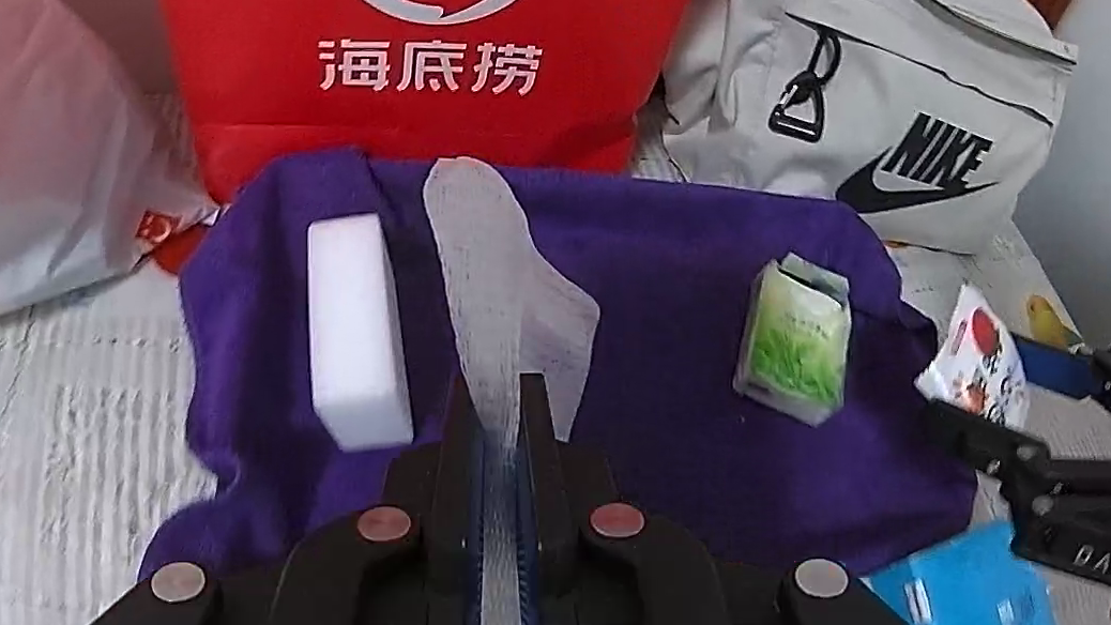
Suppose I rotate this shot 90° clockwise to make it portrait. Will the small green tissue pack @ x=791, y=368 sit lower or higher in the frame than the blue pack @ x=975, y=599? higher
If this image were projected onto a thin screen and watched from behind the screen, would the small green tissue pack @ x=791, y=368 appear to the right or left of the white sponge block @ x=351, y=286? left
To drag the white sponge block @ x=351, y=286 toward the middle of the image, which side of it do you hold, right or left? right
